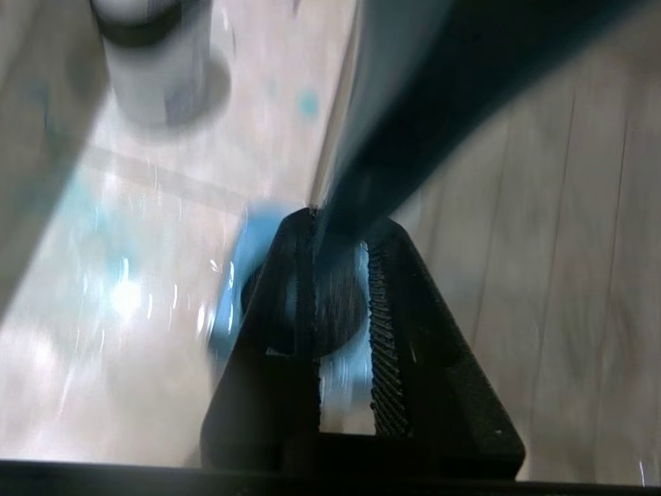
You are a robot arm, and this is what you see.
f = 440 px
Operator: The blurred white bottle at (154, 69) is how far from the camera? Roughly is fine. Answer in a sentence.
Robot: The blurred white bottle at (154, 69) has a depth from the camera of 32 cm.
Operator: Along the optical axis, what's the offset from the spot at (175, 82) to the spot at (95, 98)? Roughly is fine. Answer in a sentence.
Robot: The spot at (95, 98) is more remote from the camera than the spot at (175, 82) by 6 cm.
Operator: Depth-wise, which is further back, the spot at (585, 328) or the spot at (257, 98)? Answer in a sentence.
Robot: For the spot at (585, 328) versus the spot at (257, 98), the deeper object is the spot at (585, 328).
